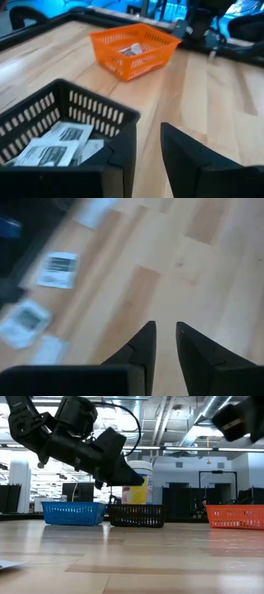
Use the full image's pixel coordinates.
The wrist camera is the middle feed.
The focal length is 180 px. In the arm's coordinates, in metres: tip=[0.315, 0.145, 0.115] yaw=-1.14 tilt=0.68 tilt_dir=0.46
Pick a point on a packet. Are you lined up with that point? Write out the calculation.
Packet: at (58, 269)
Spot straight below the gripper: (161, 344)
Gap right in the picture ≈ -0.149 m
Gap up in the picture ≈ 0.106 m
Picture right, in the arm's axes = (cos(yaw), sin(yaw)) = (cos(-1.14), sin(-1.14)) = (0.418, -0.909)
Picture up, in the arm's axes = (-sin(yaw), cos(yaw)) = (0.909, 0.418)
Move = gap right × picture right + gap up × picture up = -0.149 × (0.418, -0.909) + 0.106 × (0.909, 0.418) = (0.034, 0.180) m
Goal = tip + move = (0.315, 0.145) + (0.034, 0.180) = (0.349, 0.325) m
Distance to move = √(0.034² + 0.180²) = 0.183 m
Lined up (within 0.02 m)? 0.183 ≥ 0.02, so no
